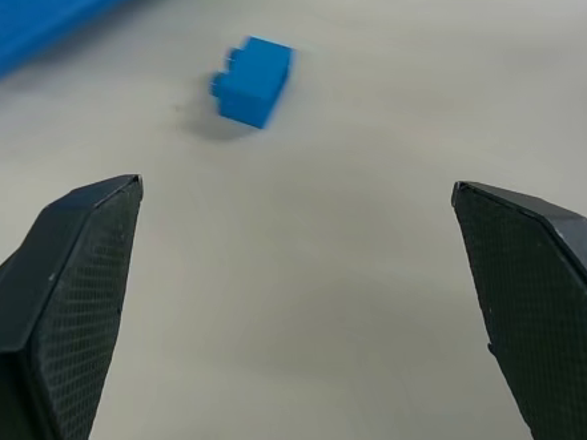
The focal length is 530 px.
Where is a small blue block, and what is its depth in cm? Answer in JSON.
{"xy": [248, 88], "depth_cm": 18.2}
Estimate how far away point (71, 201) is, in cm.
7.9
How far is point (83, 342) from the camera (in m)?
0.070
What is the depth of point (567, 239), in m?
0.070
